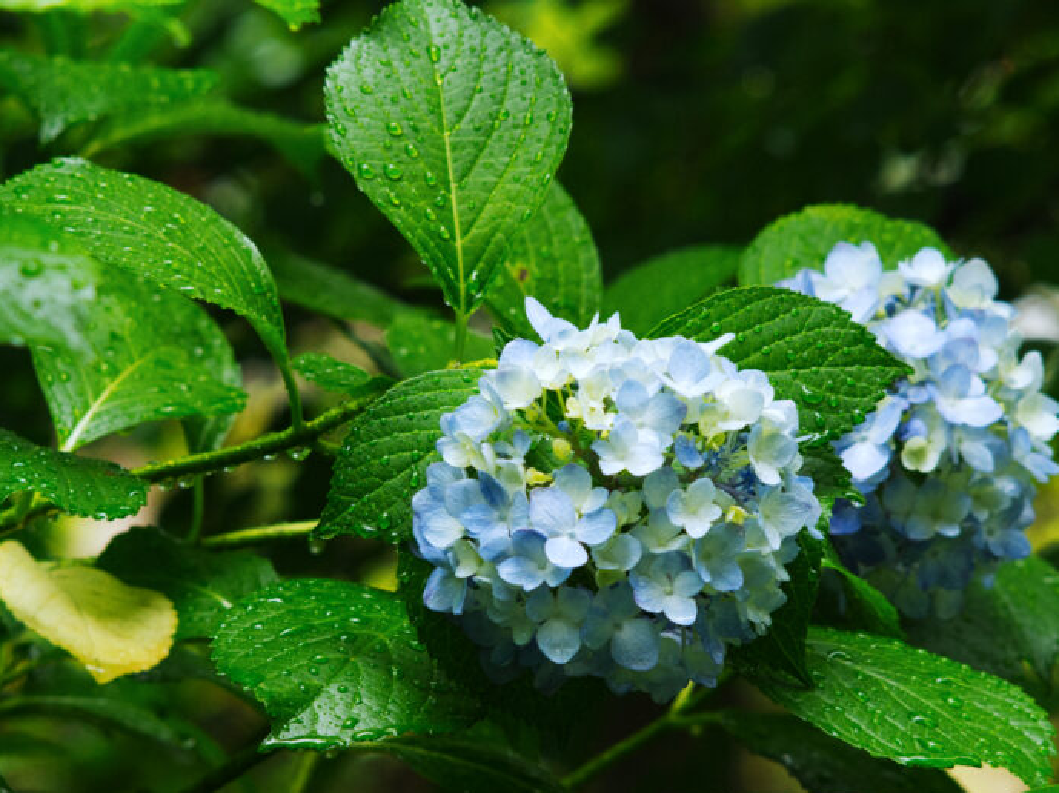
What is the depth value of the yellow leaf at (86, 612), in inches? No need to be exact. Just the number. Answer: 30
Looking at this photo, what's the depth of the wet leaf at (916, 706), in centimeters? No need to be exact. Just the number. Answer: 70
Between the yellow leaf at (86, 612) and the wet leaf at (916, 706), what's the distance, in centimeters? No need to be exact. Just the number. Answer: 34
